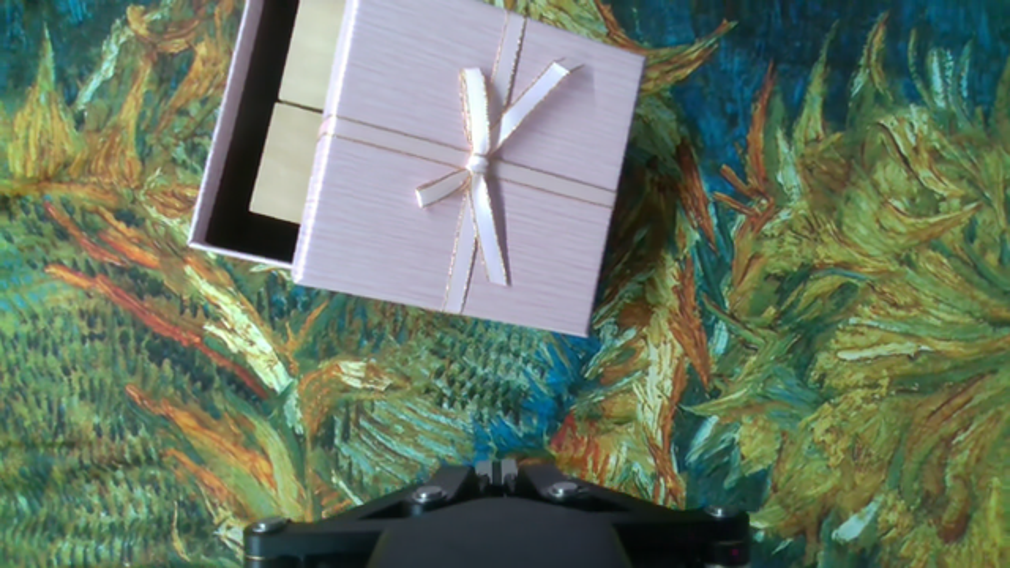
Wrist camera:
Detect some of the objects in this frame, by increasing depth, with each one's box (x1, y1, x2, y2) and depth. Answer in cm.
pink gift box: [290, 0, 644, 336], 34.6 cm
beige block: [249, 104, 322, 224], 36.6 cm
beige block: [279, 0, 344, 109], 36.8 cm

